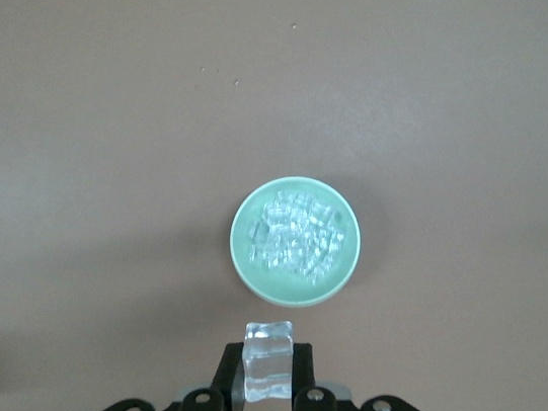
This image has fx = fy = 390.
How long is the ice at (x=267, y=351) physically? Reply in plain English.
close to 27mm
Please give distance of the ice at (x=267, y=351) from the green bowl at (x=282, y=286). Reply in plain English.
It's about 295mm.
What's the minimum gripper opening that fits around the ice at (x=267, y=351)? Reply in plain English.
roughly 18mm
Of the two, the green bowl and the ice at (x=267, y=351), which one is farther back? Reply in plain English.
The green bowl, by depth.
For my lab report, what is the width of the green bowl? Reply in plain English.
Maybe 136mm.
